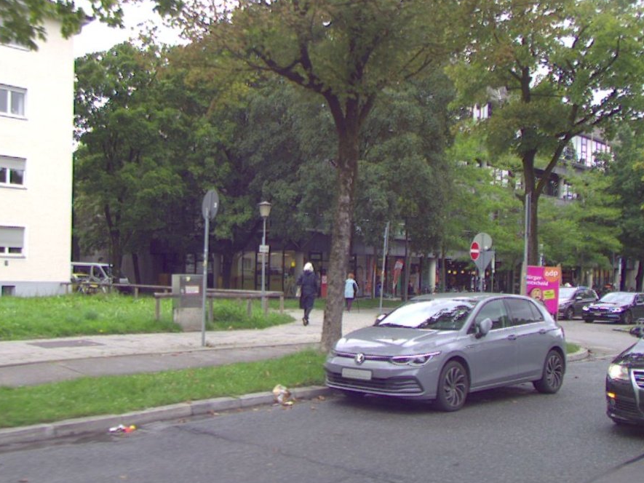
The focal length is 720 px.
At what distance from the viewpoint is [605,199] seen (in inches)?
2335

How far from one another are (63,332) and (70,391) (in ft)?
19.8

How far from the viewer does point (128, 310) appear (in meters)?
18.7

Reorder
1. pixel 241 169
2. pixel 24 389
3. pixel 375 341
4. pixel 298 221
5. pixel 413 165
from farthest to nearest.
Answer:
pixel 241 169 > pixel 298 221 > pixel 413 165 > pixel 375 341 > pixel 24 389

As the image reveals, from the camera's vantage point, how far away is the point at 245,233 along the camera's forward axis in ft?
142

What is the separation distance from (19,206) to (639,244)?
166 ft

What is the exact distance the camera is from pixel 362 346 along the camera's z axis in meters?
9.48

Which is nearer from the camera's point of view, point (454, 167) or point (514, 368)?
point (514, 368)

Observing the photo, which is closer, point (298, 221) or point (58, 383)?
point (58, 383)

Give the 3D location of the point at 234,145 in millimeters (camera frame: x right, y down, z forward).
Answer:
(-4827, -5066, 39603)

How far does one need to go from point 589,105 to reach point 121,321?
11.4 meters

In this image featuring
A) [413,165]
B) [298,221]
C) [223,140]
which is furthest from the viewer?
[223,140]

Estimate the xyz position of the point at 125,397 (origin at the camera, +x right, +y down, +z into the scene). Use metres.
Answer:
(-2.36, 1.80, 8.38)

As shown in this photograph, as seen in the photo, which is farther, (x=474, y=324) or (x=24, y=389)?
(x=474, y=324)

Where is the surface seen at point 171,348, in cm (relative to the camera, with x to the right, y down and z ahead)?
(-270, 186, 1268)

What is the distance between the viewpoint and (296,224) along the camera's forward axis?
35608 millimetres

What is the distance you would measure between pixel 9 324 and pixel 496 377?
922 cm

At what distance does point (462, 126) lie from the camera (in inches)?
709

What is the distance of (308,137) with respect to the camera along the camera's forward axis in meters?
32.3

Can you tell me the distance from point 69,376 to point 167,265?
48.1 meters

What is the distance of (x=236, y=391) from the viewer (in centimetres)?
936

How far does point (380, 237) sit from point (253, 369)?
2038cm

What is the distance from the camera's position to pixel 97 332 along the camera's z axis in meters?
14.6
